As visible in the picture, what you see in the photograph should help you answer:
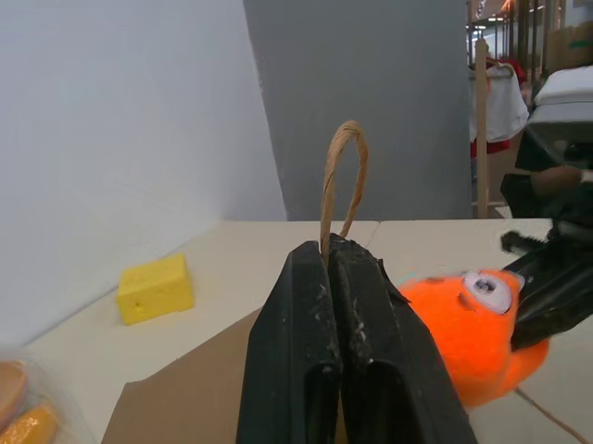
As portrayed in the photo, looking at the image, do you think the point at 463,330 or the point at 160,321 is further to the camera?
the point at 160,321

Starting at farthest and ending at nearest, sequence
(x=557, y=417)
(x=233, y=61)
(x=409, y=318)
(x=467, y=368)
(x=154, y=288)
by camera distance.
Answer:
(x=233, y=61)
(x=154, y=288)
(x=557, y=417)
(x=467, y=368)
(x=409, y=318)

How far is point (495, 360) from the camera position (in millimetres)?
143

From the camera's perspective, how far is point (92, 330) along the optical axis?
0.522 meters

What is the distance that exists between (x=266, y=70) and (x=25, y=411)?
86.4cm

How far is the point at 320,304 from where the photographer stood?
6.4 centimetres

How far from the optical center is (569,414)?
268 mm

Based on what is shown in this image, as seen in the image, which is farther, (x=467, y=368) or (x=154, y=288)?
(x=154, y=288)

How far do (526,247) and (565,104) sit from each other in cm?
8.5

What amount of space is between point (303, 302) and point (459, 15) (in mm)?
1006

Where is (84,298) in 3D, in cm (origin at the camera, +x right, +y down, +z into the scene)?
(-34.6, 12.3, 59.7)

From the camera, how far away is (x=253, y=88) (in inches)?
37.35

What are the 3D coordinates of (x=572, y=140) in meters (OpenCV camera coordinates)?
(0.113, -0.034, 0.147)

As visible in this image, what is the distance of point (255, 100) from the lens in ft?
3.145

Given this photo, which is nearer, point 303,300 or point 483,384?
point 303,300

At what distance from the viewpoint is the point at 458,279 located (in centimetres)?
16.7

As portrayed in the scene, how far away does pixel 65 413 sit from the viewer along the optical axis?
0.371 m

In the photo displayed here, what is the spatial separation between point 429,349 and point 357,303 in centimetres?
1.4

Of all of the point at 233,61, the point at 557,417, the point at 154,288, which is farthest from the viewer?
the point at 233,61

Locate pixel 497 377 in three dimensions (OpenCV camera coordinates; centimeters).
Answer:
(8.1, 6.2, 14.5)

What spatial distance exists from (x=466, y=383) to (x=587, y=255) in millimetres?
83

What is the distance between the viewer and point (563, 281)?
16.8 centimetres

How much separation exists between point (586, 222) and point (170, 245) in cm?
70.1
